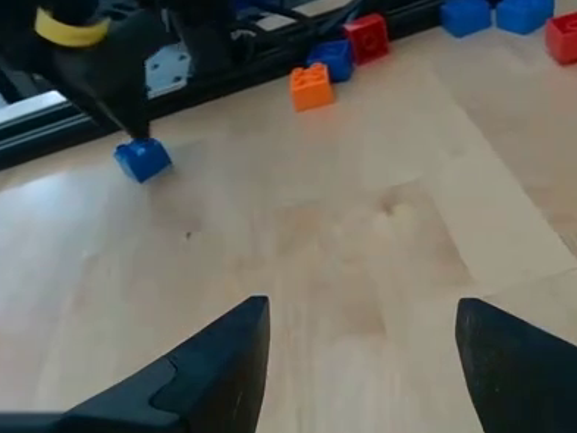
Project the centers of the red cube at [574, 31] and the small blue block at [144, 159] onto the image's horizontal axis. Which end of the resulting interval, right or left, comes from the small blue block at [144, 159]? left
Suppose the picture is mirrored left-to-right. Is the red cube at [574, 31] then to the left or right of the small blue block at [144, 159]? left
